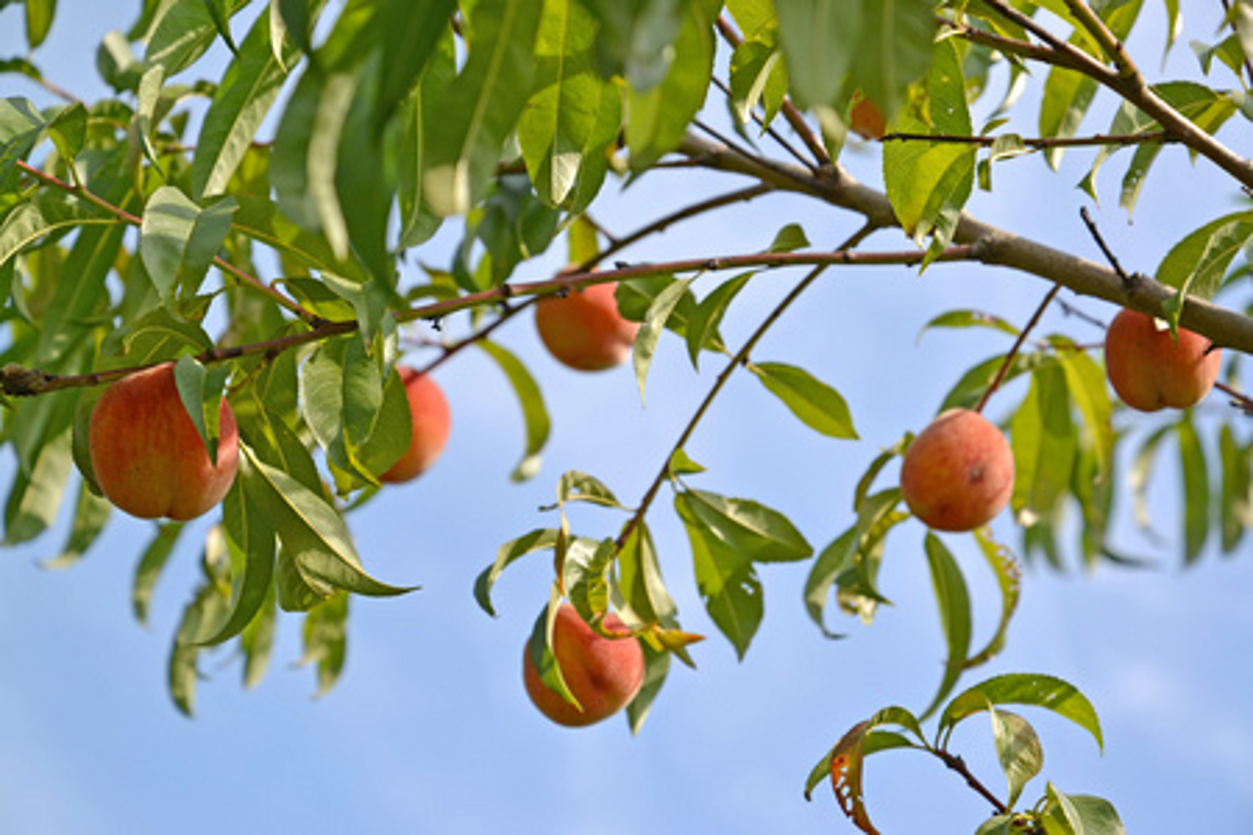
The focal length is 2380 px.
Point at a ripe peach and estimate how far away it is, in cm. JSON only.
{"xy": [157, 449], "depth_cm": 104.8}
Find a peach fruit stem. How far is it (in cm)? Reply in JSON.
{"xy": [1017, 349], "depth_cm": 127.0}
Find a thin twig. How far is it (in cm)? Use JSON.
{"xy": [725, 377], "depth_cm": 123.4}
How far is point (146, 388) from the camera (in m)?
1.046
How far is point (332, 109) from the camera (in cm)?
75.1
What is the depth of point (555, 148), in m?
0.954
